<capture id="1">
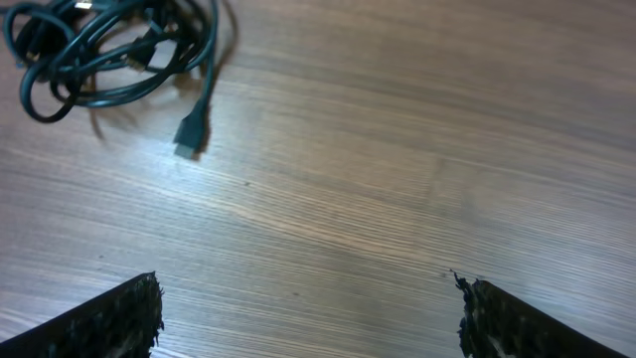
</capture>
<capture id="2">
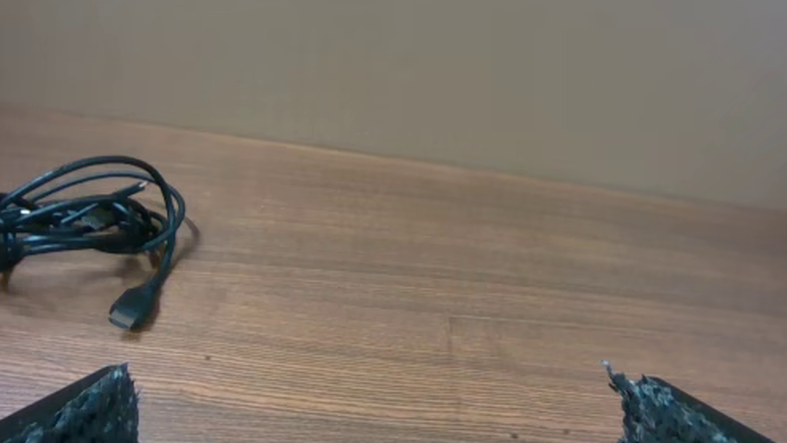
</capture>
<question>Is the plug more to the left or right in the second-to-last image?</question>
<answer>Left</answer>
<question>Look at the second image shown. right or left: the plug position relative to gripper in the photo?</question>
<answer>Left</answer>
